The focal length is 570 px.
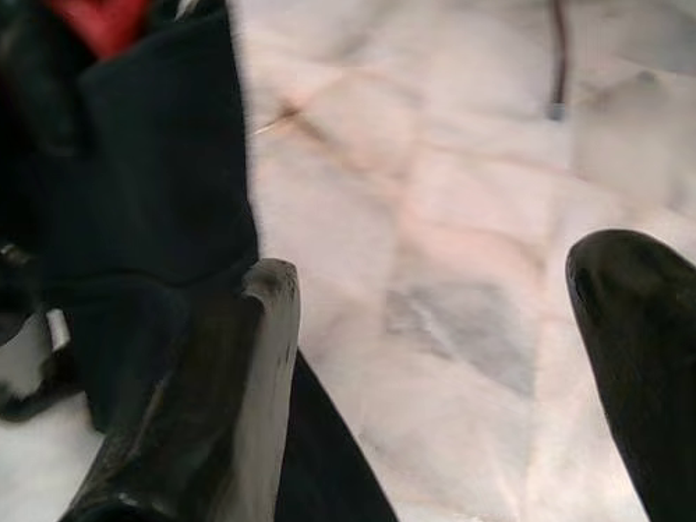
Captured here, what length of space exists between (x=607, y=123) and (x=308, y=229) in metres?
0.584

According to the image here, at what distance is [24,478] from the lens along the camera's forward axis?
0.680 metres

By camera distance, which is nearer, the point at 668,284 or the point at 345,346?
the point at 668,284

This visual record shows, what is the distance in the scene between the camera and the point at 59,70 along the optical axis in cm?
14.5

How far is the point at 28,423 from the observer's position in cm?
70.4

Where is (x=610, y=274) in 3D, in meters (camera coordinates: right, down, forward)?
(0.040, 0.002, 0.086)

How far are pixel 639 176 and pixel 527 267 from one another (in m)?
0.289

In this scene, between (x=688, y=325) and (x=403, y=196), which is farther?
(x=403, y=196)

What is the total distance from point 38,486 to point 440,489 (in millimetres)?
505

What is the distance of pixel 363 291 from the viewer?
0.843m

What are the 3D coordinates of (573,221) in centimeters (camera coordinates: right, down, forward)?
(37.2, -6.5, 93.1)

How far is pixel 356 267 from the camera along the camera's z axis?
2.805ft

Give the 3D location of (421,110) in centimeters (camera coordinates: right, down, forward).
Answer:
(12.6, -25.6, 96.5)

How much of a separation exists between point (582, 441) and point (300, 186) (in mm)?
559

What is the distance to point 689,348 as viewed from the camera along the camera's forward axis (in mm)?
67

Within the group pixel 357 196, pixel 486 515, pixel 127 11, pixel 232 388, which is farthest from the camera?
pixel 357 196

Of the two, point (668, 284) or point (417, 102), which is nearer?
point (668, 284)

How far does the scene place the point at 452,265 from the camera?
0.875 metres

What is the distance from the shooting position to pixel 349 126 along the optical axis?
0.933 m

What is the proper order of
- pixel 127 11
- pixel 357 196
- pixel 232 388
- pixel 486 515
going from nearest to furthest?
pixel 232 388 < pixel 127 11 < pixel 486 515 < pixel 357 196

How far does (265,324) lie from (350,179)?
841 mm

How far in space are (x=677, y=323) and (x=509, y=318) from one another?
81.8cm

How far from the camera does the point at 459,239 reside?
0.891m
